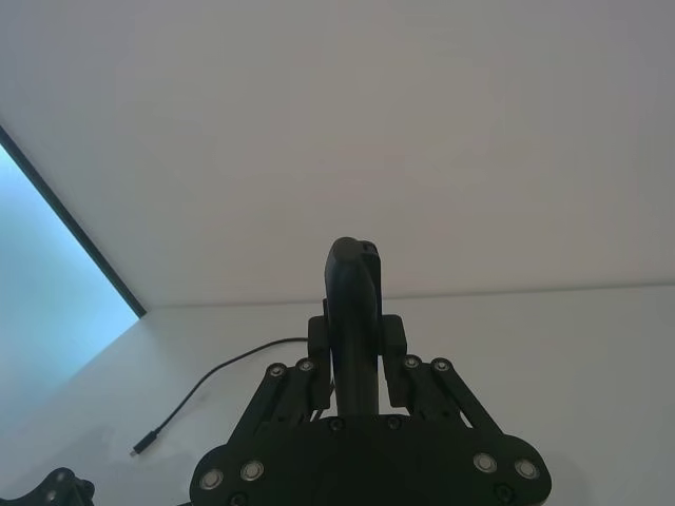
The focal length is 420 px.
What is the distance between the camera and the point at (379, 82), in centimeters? 44.8cm.
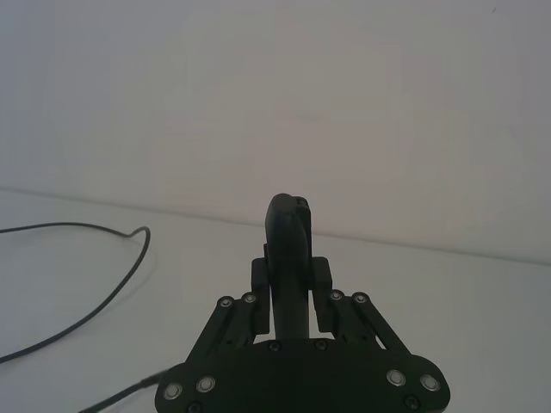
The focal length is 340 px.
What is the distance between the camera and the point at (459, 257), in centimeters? 45.0cm.
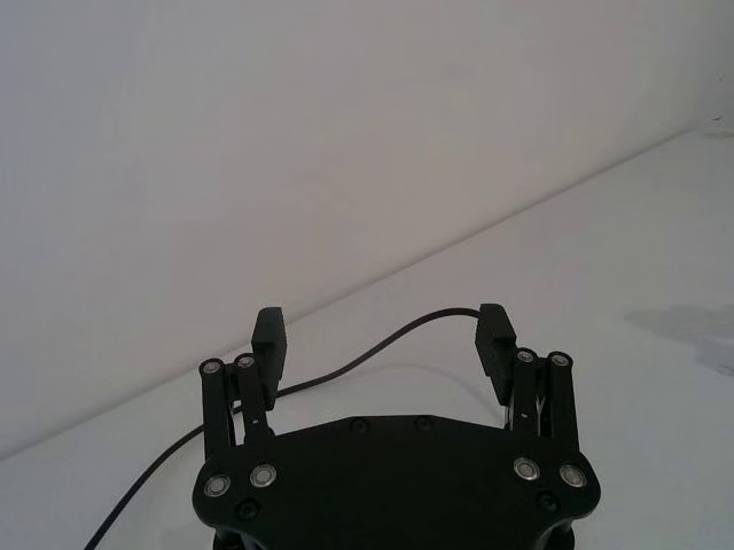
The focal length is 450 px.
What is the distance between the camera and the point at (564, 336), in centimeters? 35.2cm.
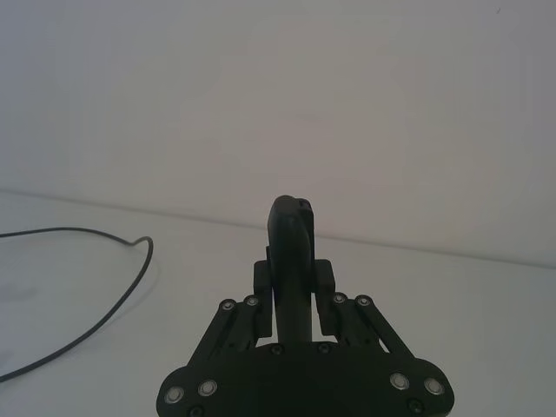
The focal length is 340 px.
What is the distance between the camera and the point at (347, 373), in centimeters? 10.4cm.
